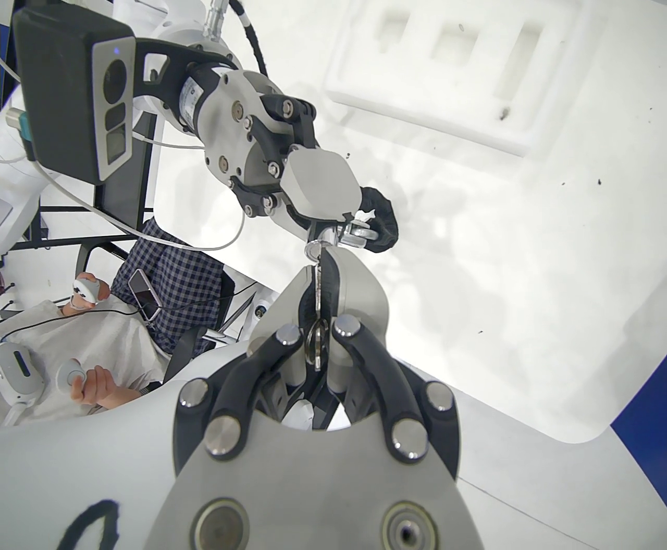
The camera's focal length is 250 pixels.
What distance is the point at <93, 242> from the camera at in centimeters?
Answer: 80.2 cm
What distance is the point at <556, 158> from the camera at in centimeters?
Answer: 31.2 cm
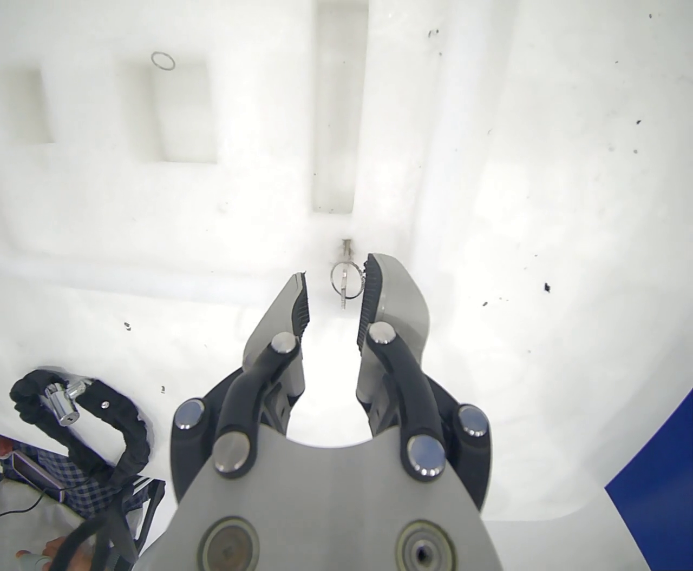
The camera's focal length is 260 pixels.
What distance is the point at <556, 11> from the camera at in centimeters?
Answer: 11.5 cm
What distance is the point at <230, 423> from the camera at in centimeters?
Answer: 6.3 cm
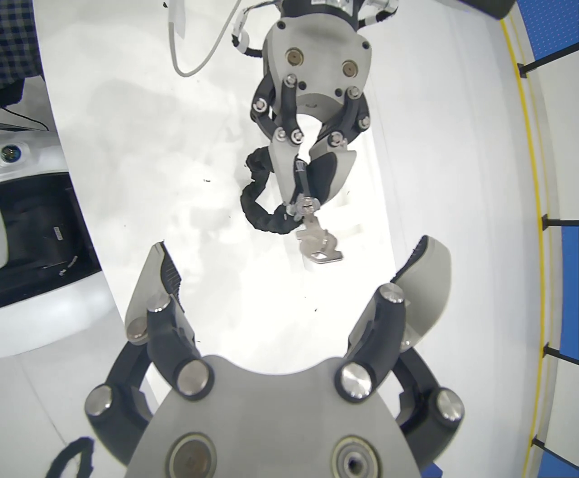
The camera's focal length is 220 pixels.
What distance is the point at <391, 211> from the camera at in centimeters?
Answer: 131.6 cm
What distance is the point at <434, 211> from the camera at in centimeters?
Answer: 143.5 cm
